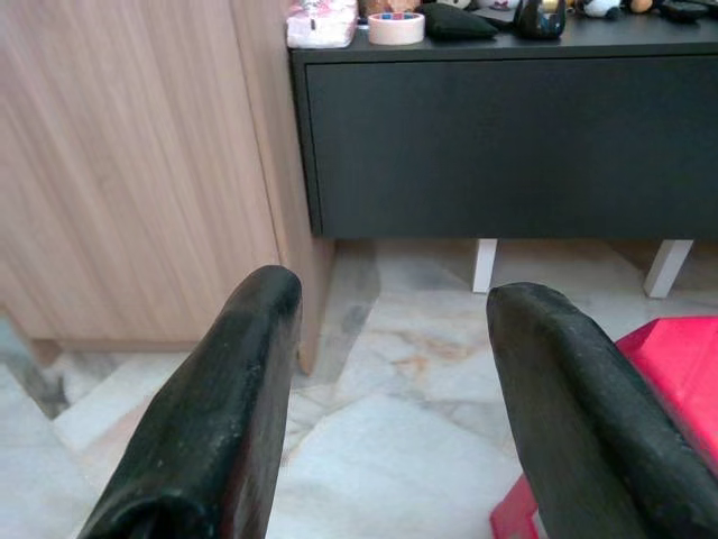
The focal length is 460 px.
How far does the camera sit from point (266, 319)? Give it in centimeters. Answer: 7.7 centimeters
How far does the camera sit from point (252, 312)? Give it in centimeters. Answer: 7.8 centimeters
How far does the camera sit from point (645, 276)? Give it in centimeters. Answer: 110.4 centimeters
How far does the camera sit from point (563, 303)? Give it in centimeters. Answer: 8.6 centimeters
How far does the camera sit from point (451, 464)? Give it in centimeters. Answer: 75.3 centimeters
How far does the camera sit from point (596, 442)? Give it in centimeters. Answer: 6.1 centimeters
